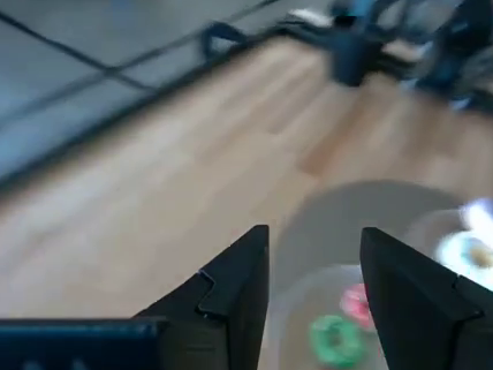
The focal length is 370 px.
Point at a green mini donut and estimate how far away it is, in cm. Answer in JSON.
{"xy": [335, 337], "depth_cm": 34.0}
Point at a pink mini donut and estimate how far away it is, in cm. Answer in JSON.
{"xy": [353, 303], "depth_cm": 36.8}
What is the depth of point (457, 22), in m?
0.663
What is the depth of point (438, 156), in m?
0.612
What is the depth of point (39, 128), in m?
1.888
